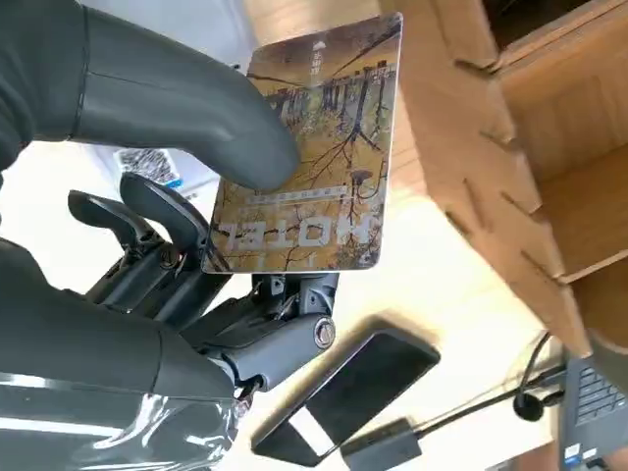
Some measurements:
How far is point (15, 197) beyond point (490, 148) as seen from the camera?
about 60 millimetres
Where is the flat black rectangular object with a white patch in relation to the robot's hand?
It is lying on the table below and to the right of the hand in the picture.
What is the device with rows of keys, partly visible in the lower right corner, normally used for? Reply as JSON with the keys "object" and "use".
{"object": "laptop", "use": "typing and running computer programs"}
Say the depth of the point at (147, 165).
about 212 millimetres
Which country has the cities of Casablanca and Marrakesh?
Casablanca and Marrakesh are both in Morocco.
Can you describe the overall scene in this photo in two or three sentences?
A dark robotic hand is pinching a printed card over a light-coloured tabletop. Below it lie a dark, flat rectangular object and a small dark block with a cable. A brown slotted wooden or cardboard structure stands on the right, with the corner of a laptop in the lower right.
Report the point-to-point distance between the point at (147, 165) and point (15, 197).
about 79 millimetres
